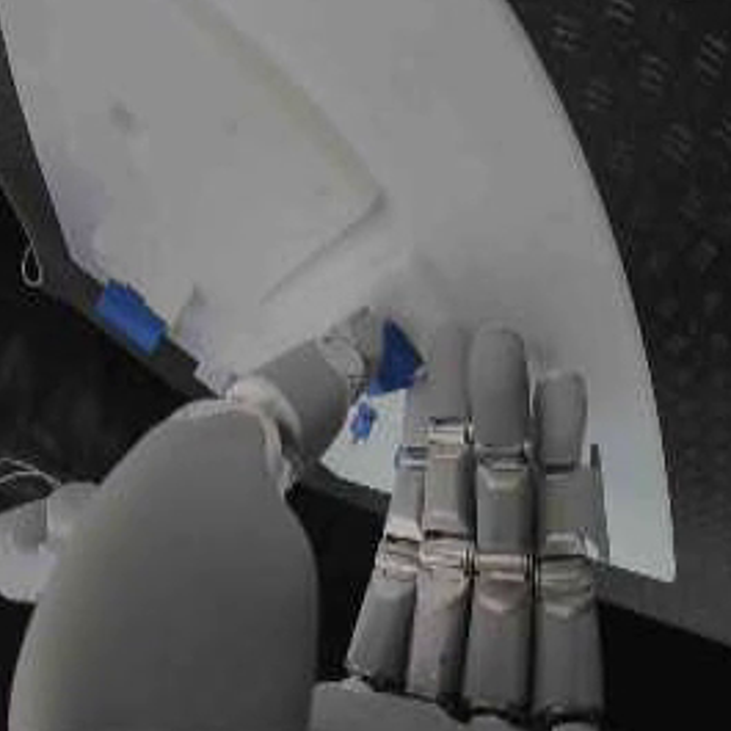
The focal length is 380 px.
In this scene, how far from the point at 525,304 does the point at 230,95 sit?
0.095m

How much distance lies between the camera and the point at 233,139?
0.103m

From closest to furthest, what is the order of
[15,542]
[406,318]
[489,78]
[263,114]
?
[489,78] → [263,114] → [406,318] → [15,542]

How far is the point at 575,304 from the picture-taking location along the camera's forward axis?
0.099 m

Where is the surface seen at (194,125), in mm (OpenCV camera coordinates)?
(-51, -63, 105)

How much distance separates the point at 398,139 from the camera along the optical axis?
0.092 metres

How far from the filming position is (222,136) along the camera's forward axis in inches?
4.09

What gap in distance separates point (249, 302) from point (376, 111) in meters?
0.122

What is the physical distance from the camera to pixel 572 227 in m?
0.085

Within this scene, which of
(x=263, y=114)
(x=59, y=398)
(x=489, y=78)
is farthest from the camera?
(x=59, y=398)

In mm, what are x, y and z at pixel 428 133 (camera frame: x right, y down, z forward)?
(16, -45, 87)

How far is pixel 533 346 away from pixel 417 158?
6.1 cm

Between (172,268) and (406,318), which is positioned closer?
(406,318)

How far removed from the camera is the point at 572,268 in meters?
0.092

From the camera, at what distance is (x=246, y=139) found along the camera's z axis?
3.98 inches

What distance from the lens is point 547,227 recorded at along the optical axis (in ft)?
0.291

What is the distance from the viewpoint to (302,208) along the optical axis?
0.113 metres

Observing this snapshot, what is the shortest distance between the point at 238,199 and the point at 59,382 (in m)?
1.160

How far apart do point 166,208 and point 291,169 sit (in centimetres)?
7.9

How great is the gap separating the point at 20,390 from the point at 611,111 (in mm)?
1303

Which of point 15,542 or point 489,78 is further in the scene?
point 15,542

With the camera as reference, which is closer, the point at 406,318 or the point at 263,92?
the point at 263,92

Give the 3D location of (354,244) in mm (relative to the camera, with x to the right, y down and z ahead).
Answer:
(-3, -33, 127)
